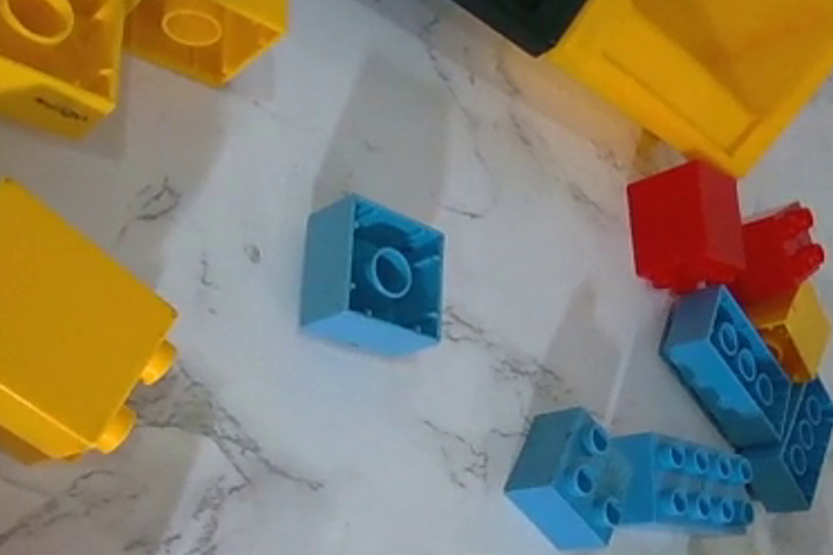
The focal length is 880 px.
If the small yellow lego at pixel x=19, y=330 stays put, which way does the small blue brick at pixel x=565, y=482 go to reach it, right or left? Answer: left
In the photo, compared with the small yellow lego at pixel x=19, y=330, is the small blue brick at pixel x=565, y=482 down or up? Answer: down
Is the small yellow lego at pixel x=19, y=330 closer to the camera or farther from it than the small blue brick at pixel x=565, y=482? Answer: closer
